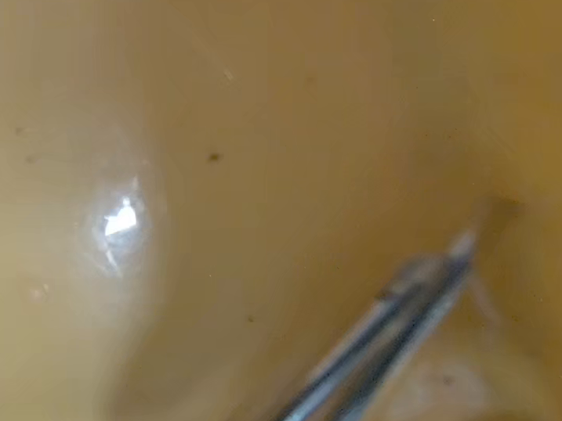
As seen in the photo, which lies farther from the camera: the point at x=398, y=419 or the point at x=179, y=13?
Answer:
point at x=398, y=419
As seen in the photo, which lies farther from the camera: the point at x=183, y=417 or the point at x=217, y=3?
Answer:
point at x=183, y=417
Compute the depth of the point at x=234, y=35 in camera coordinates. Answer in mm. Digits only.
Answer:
73
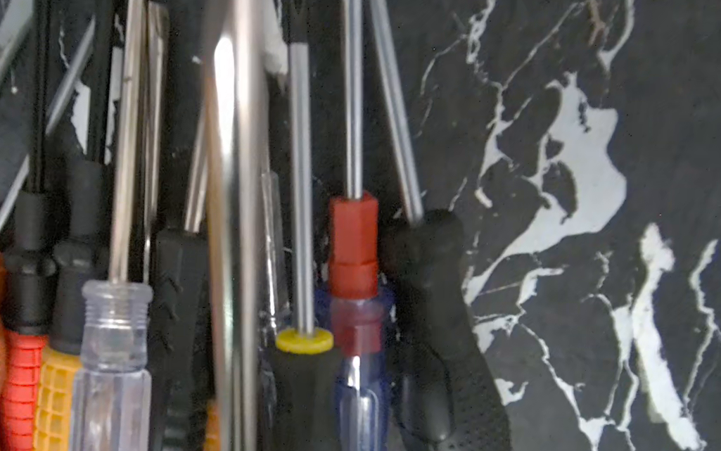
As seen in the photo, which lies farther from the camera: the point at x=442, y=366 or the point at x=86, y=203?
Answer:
point at x=442, y=366
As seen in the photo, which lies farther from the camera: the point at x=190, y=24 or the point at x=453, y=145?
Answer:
point at x=453, y=145
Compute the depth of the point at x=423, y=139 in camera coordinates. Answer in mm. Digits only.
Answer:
133
